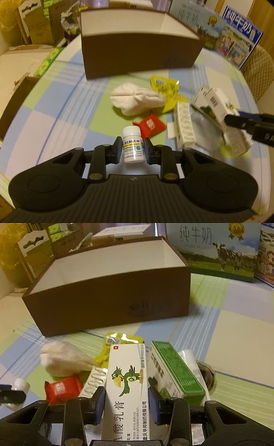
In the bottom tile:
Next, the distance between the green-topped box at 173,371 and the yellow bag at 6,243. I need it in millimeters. 1613
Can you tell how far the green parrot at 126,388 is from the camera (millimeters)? 140
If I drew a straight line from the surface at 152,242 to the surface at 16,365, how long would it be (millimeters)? 489
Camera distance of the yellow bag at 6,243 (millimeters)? 1057
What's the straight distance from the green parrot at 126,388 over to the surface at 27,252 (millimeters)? 1378
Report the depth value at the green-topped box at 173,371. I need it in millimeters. 190
